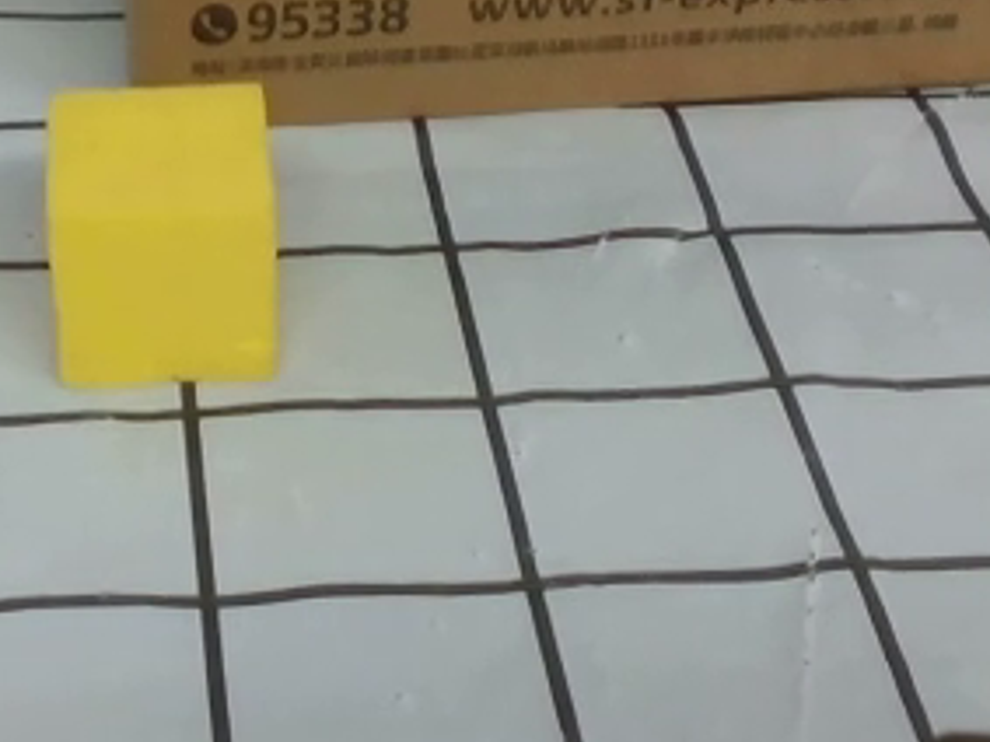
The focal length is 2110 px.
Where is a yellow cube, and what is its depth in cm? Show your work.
Location: (166, 232)
Edges: (156, 90), (169, 380)
Span in pixels = √((169 - 156)² + (380 - 90)²) = 290 px
True span ≈ 4.8 cm
Depth = focal length · true span / span in pixels = 2110 · 4.8 / 290 = 34.9 cm
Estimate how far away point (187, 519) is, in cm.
32.5
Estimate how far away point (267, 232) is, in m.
0.33
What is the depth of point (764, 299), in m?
0.37
